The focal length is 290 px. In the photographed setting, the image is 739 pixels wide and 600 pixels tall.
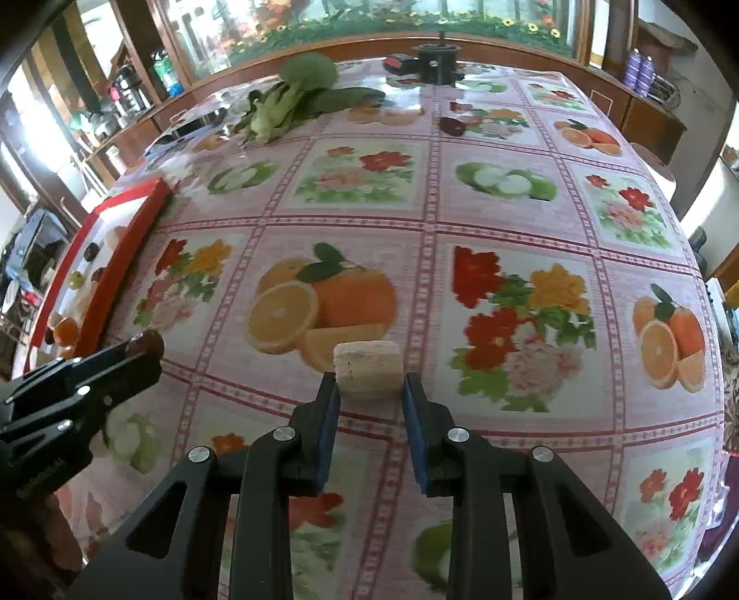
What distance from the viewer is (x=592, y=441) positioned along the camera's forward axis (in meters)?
0.099

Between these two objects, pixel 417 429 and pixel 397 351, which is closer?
pixel 417 429

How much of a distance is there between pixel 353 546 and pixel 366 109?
1.266 ft

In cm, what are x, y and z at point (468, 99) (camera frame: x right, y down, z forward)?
(12.8, -26.4, 27.2)

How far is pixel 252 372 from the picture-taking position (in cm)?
14.6

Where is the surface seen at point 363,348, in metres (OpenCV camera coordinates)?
(-0.002, 0.017, 0.118)

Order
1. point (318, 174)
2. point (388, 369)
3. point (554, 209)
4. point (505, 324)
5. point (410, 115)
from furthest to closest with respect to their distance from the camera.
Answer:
1. point (410, 115)
2. point (318, 174)
3. point (554, 209)
4. point (505, 324)
5. point (388, 369)

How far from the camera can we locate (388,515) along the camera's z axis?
104 mm

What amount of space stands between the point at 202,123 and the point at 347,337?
0.464 meters

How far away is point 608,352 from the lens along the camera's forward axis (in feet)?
0.385

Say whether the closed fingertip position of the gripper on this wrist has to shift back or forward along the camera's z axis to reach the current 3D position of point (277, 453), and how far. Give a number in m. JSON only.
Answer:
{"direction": "back", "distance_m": 0.060}

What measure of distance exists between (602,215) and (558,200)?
1.66 inches

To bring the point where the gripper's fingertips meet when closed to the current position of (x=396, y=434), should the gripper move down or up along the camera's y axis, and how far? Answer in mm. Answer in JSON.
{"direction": "down", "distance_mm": 22}

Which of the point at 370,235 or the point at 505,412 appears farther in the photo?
the point at 370,235

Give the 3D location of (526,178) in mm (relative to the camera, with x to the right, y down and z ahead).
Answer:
(130, -106, 188)

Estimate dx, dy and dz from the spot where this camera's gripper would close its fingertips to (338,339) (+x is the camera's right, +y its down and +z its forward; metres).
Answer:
(-0.016, -0.020, 0.019)

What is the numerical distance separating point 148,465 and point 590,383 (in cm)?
26.8

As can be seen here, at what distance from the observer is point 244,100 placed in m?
0.380

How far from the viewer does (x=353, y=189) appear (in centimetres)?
20.1

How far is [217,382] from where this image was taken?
14.5 cm

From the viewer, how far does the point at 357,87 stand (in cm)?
30.8

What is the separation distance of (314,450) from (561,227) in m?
0.201

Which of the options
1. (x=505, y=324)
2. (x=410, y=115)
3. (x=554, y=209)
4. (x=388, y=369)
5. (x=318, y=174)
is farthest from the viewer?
(x=410, y=115)

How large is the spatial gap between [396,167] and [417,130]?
0.072 m

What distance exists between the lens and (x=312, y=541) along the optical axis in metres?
0.100

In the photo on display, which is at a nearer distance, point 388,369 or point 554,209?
point 388,369

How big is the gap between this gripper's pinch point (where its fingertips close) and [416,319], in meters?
0.043
